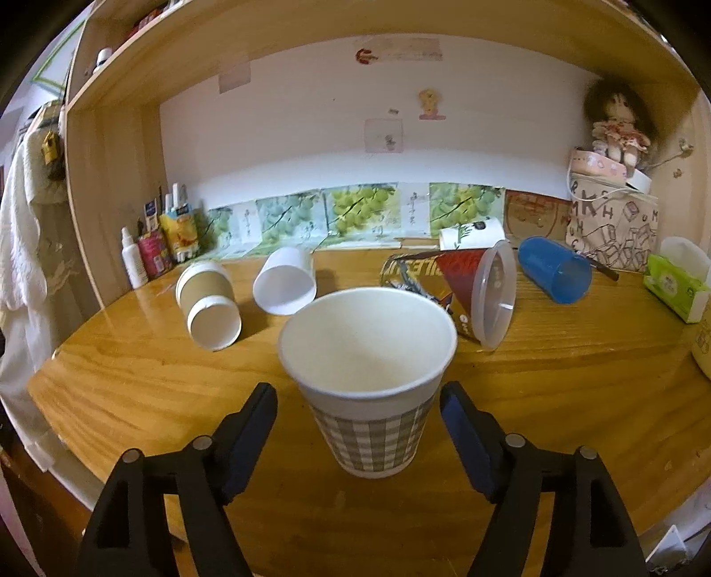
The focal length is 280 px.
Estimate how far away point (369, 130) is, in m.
0.434
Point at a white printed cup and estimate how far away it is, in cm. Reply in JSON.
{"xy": [285, 285], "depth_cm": 27.7}
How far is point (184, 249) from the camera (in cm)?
52.4
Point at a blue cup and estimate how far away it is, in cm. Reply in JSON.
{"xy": [564, 273], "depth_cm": 24.7}
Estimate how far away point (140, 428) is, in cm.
15.4
